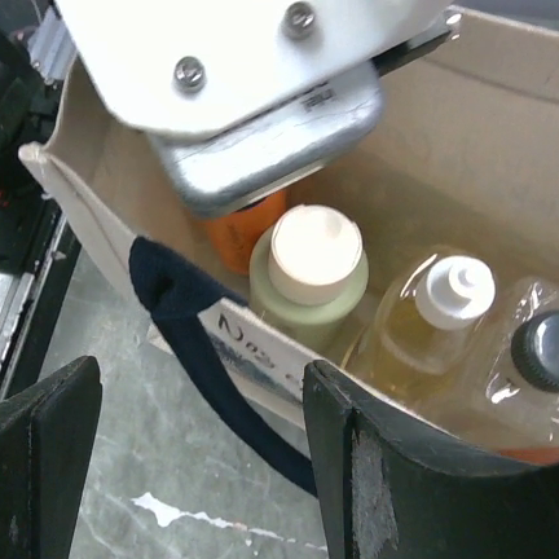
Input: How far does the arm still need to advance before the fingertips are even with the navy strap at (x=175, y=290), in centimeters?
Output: ~2.6 cm
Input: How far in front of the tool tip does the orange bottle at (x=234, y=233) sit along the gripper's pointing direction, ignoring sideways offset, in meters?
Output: ~0.152 m
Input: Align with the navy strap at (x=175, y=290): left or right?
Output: left
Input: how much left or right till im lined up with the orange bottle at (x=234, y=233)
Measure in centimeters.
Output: 1.1 cm right
